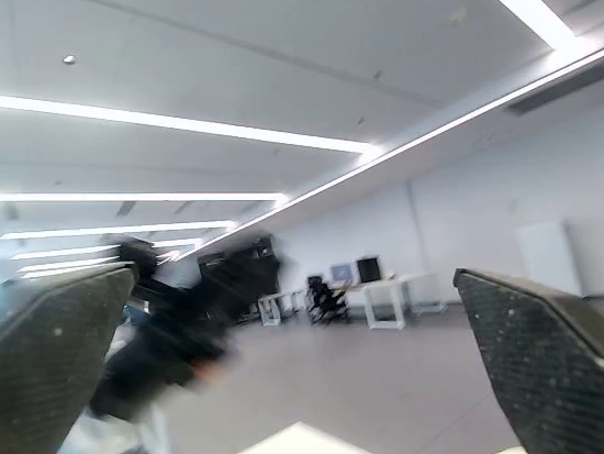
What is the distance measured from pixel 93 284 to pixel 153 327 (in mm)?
152

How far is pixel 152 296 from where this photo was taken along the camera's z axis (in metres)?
0.219

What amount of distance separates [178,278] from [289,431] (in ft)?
2.385

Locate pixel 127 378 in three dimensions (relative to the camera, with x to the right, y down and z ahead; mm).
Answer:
(-108, 94, 200)

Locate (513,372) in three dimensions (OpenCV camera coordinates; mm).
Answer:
(44, 30, 68)

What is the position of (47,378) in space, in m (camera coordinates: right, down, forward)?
(-0.047, 0.028, 0.060)

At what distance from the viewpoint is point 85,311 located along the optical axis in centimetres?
7.2

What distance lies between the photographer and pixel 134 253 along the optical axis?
220mm

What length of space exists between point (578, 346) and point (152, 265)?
0.737 feet

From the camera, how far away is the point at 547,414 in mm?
58

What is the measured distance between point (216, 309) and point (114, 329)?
0.431 feet

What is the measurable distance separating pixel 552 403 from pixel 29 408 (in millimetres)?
92

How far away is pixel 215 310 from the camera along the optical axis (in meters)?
0.212

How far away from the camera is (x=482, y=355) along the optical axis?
8.0cm

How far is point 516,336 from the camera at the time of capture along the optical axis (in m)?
0.068

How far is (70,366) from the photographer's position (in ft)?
0.215

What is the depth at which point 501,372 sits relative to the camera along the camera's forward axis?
0.072 m

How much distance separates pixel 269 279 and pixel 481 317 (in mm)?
151
